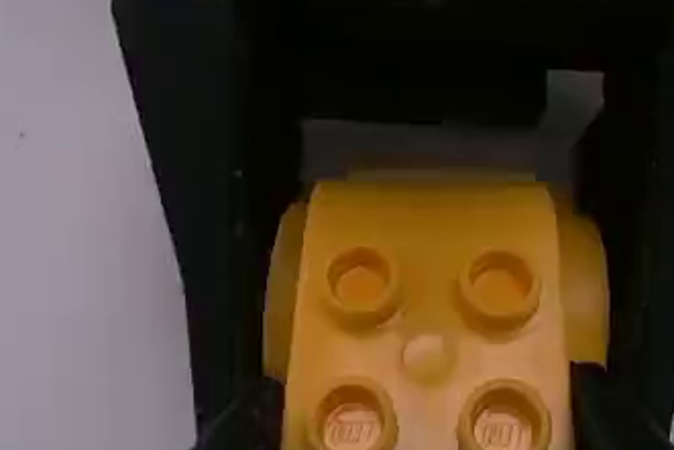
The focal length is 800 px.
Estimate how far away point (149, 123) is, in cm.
11.1
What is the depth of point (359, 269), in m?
0.096
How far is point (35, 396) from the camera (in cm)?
14.8
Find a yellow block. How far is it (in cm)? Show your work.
Position in the image: (434, 308)
Endpoints: (286, 391), (567, 391)
Apparent span = 567 - 286 = 281 px
Actual span ≈ 3.1 cm
Distance from the camera = focal length × actual span / apparent span = 800 × 3.1 / 281 = 8.8 cm
